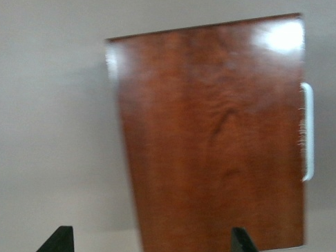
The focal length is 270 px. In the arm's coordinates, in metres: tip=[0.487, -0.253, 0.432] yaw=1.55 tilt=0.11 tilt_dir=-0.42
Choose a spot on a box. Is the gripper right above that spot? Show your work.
Box: pixel (211, 136)
Where the gripper would land: (168, 152)
Gap right in the image ≈ 0.063 m
Gap up in the image ≈ 0.022 m
Image right, in the arm's axes = (cos(yaw), sin(yaw)) = (cos(1.55), sin(1.55)) = (0.021, 1.000)
Image up, in the arm's axes = (-sin(yaw), cos(yaw)) = (-1.000, 0.021)
Move = gap right × image right + gap up × image up = 0.063 × (0.021, 1.000) + 0.022 × (-1.000, 0.021) = (-0.021, 0.063) m
Goal = tip + move = (0.487, -0.253) + (-0.021, 0.063) = (0.466, -0.190) m
Distance to move = √((-0.021)² + 0.063²) = 0.066 m
Lined up (within 0.02 m)? 0.066 ≥ 0.02, so no
